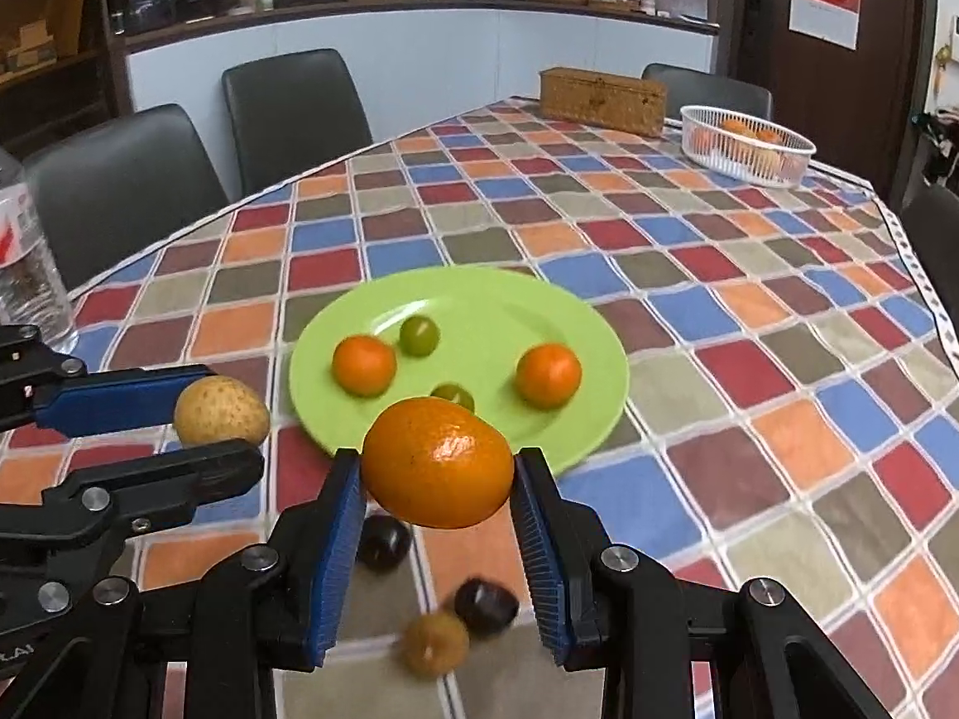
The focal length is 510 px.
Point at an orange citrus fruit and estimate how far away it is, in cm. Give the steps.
Position in the image: (547, 380)
Edges: (523, 399), (572, 351)
Span in the image = √((572 − 523)² + (399 − 351)²) = 69 px
True span ≈ 4.1 cm
Depth = focal length × true span ÷ span in the image = 510 × 4.1 ÷ 69 = 30.3 cm
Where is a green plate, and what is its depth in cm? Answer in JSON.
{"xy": [492, 316], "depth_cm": 38.4}
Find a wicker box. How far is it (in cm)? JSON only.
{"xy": [602, 99], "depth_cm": 88.3}
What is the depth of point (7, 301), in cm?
30.1
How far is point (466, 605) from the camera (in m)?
0.191
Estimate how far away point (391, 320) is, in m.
0.380
